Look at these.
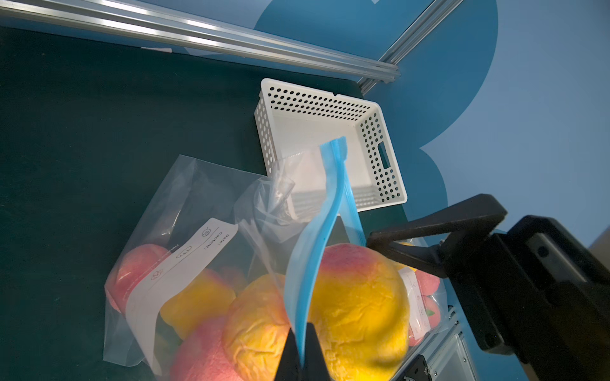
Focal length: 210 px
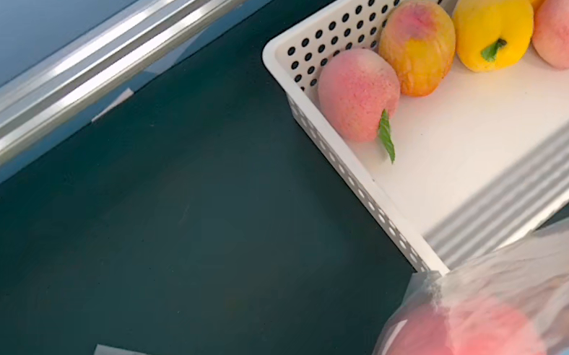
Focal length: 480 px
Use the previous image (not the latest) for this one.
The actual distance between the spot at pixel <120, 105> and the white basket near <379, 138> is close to 20 in.
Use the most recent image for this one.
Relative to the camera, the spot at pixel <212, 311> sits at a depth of 17 in.
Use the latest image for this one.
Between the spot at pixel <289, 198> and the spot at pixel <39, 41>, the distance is 9 in.
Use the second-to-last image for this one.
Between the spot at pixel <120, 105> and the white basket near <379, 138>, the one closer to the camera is the spot at pixel <120, 105>.
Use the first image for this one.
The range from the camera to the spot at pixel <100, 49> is 13 in.
